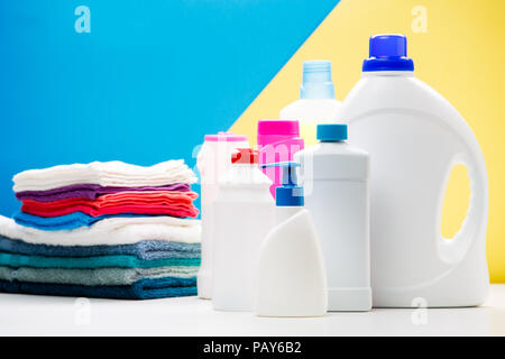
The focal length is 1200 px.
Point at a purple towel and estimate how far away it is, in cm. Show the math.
Location: (92, 192)
Endpoints: (16, 196), (189, 185)
Span in pixels = sqrt((189 - 16)**2 + (196 - 185)**2) = 173 px
Actual span ~ 21.4 cm
Distance = focal length * actual span / span in pixels = 1200 * 21.4 / 173 = 148.4 cm
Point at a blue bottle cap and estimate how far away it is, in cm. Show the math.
Location: (387, 54)
Endpoints: (364, 61), (406, 53)
Span in pixels = sqrt((406 - 364)**2 + (61 - 53)**2) = 43 px
Actual span ~ 4.9 cm
Distance = focal length * actual span / span in pixels = 1200 * 4.9 / 43 = 136.7 cm
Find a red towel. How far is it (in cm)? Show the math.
Location: (120, 204)
Endpoints: (21, 206), (192, 202)
Span in pixels = sqrt((192 - 21)**2 + (206 - 202)**2) = 171 px
Actual span ~ 21.4 cm
Distance = focal length * actual span / span in pixels = 1200 * 21.4 / 171 = 150.2 cm
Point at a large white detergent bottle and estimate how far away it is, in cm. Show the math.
Location: (416, 185)
Endpoints: (385, 35), (441, 304)
Span in pixels = sqrt((441 - 385)**2 + (304 - 35)**2) = 275 px
Actual span ~ 30.4 cm
Distance = focal length * actual span / span in pixels = 1200 * 30.4 / 275 = 132.7 cm
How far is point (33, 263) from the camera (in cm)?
153.9
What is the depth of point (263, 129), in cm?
140.3
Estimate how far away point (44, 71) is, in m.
1.86
